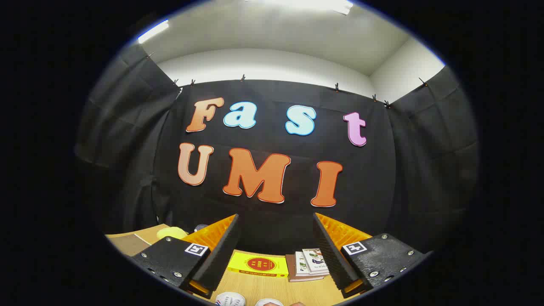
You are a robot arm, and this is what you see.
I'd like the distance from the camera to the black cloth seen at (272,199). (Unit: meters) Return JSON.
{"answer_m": 0.746}
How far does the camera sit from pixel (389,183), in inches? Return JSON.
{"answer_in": 29.3}
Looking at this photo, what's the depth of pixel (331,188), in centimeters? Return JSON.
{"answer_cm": 75.2}
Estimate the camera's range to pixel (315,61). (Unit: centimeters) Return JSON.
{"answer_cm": 126.8}
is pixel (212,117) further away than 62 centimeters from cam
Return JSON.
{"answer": true}
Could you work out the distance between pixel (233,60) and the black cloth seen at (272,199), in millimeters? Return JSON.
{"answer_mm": 1734}
